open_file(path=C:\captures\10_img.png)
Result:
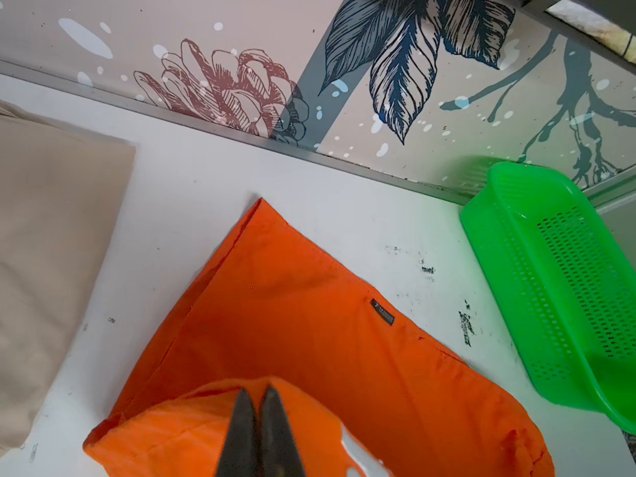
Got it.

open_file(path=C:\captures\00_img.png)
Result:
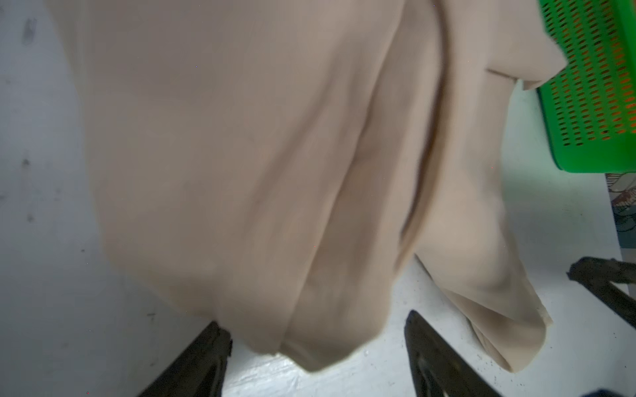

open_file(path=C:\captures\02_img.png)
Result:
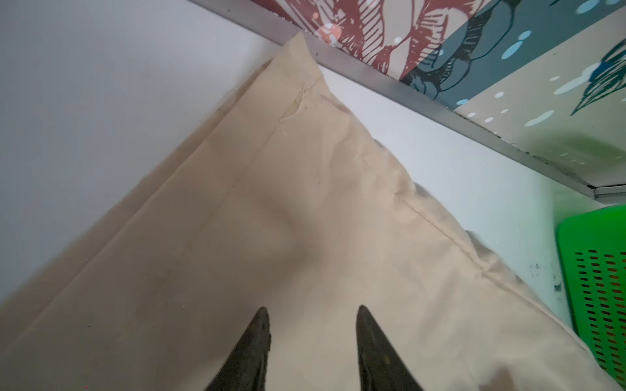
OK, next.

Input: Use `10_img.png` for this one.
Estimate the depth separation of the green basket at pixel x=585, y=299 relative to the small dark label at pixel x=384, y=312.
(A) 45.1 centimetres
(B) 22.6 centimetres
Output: (B) 22.6 centimetres
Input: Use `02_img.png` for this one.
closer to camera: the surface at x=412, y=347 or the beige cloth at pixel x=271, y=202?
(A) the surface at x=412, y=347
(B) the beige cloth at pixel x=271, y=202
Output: (B) the beige cloth at pixel x=271, y=202
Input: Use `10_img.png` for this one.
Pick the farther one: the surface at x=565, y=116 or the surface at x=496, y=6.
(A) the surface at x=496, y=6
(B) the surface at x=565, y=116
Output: (B) the surface at x=565, y=116
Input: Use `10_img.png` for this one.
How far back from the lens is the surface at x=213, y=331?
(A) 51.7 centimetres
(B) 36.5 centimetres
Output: (B) 36.5 centimetres
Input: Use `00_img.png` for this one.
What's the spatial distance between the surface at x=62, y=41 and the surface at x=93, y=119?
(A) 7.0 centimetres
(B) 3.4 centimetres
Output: (B) 3.4 centimetres
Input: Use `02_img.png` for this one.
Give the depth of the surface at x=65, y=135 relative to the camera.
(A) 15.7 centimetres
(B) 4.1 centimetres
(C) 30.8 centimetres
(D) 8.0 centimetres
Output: (D) 8.0 centimetres
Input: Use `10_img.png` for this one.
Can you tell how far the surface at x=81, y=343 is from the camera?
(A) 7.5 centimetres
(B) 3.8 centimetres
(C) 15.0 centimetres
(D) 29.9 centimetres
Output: (D) 29.9 centimetres
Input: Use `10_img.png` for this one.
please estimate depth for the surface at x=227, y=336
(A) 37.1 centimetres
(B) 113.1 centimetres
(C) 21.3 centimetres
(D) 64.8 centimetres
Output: (A) 37.1 centimetres
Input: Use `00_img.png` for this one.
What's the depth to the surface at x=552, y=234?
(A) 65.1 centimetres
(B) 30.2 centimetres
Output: (B) 30.2 centimetres
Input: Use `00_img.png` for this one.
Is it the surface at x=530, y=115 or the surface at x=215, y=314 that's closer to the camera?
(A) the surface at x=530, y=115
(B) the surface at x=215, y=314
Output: (B) the surface at x=215, y=314
